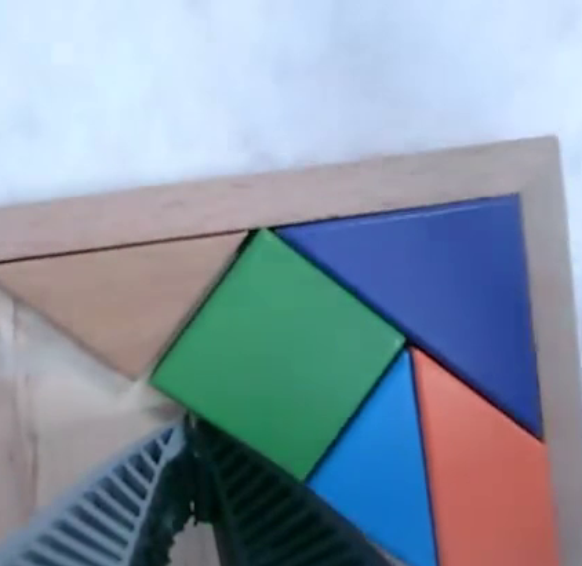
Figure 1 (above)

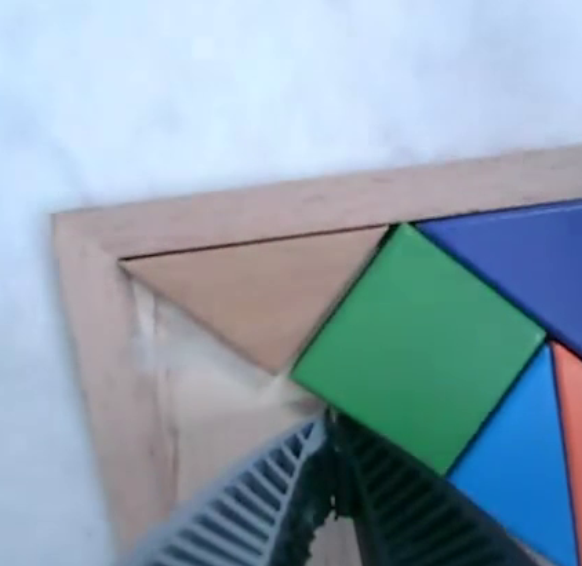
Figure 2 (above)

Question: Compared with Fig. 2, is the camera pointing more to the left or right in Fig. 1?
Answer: right

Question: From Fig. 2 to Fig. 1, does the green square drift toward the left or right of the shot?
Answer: left

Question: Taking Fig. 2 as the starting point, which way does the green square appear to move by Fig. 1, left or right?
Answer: left

